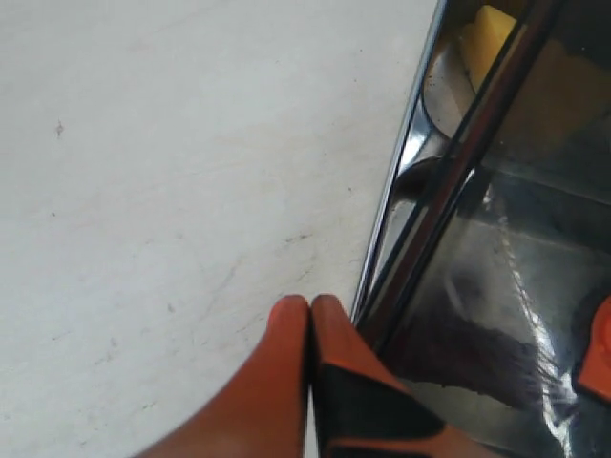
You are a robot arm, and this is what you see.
1. Let me know the depth of point (269, 174). Roughly is fine.
9 inches.
2. How far away does point (375, 281) sit from the point where this was shot? Roughly is fine.
9 inches.
3. How far does point (285, 206) lie from the point of view of this shot? Roughly is fine.
9 inches.
